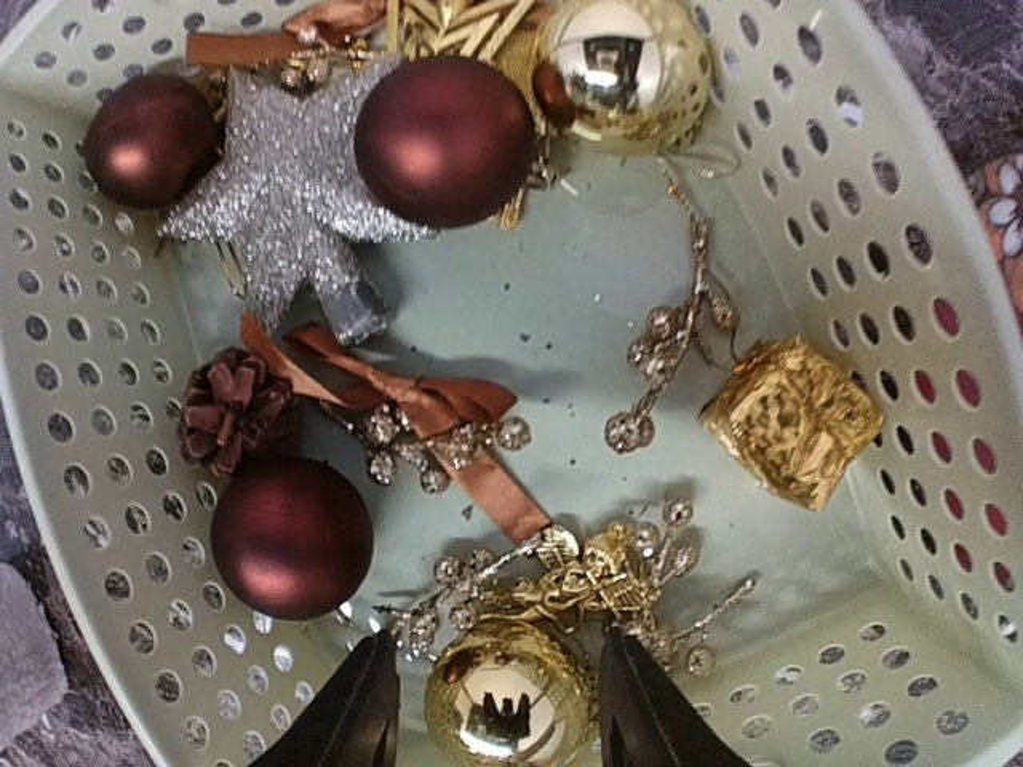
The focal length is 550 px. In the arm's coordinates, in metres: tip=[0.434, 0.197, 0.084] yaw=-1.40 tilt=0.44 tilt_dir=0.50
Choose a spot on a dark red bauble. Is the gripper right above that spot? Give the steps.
Dark red bauble: pixel (445, 136)
Spot straight below the gripper: (533, 551)
Error right in the picture ≈ -0.016 m
Error up in the picture ≈ 0.110 m
Picture right, in the arm's axes = (cos(yaw), sin(yaw)) = (cos(-1.40), sin(-1.40)) = (0.170, -0.985)
Picture up, in the arm's axes = (-sin(yaw), cos(yaw)) = (0.985, 0.170)
Move = error right × picture right + error up × picture up = -0.016 × (0.170, -0.985) + 0.110 × (0.985, 0.170) = (0.106, 0.034) m
Target = tip + move = (0.434, 0.197) + (0.106, 0.034) = (0.540, 0.231) m
Distance to move = √(0.106² + 0.034²) = 0.111 m
Lined up (within 0.02 m)? 0.111 ≥ 0.02, so no
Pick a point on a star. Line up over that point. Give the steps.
Star: pixel (285, 195)
Spot straight below the gripper: (533, 551)
Error right in the picture ≈ -0.076 m
Error up in the picture ≈ 0.111 m
Picture right, in the arm's axes = (cos(yaw), sin(yaw)) = (cos(-1.40), sin(-1.40)) = (0.170, -0.985)
Picture up, in the arm's axes = (-sin(yaw), cos(yaw)) = (0.985, 0.170)
Move = error right × picture right + error up × picture up = -0.076 × (0.170, -0.985) + 0.111 × (0.985, 0.170) = (0.096, 0.094) m
Target = tip + move = (0.434, 0.197) + (0.096, 0.094) = (0.530, 0.291) m
Distance to move = √(0.096² + 0.094²) = 0.134 m
Lined up before moving (within 0.02 m)? 0.134 ≥ 0.02, so no
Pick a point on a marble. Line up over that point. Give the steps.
Marble: pixel (90, 731)
Spot straight below the gripper: (533, 551)
Error right in the picture ≈ -0.252 m
Error up in the picture ≈ -0.150 m
Picture right, in the arm's axes = (cos(yaw), sin(yaw)) = (cos(-1.40), sin(-1.40)) = (0.170, -0.985)
Picture up, in the arm's axes = (-sin(yaw), cos(yaw)) = (0.985, 0.170)
Move = error right × picture right + error up × picture up = -0.252 × (0.170, -0.985) + (-0.150) × (0.985, 0.170) = (-0.191, 0.223) m
Target = tip + move = (0.434, 0.197) + (-0.191, 0.223) = (0.243, 0.420) m
Distance to move = √((-0.191)² + 0.223²) = 0.294 m
Lined up before moving (within 0.02 m)? 0.294 ≥ 0.02, so no
